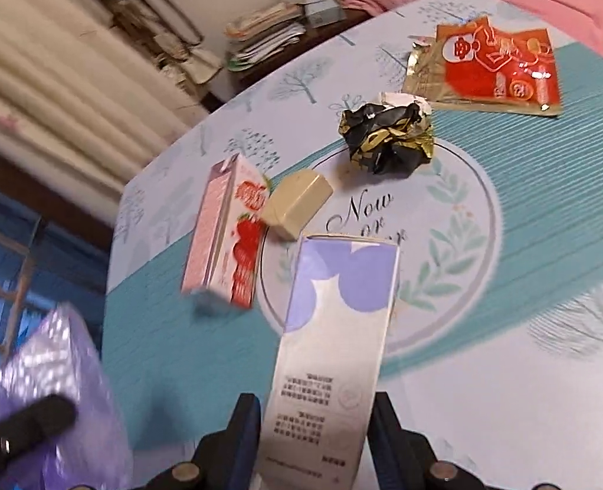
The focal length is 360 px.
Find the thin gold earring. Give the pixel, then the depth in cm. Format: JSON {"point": null, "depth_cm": null}
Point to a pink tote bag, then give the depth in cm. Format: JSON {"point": null, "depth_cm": null}
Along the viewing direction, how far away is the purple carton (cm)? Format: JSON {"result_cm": 10.4}
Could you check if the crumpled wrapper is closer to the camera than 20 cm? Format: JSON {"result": false}
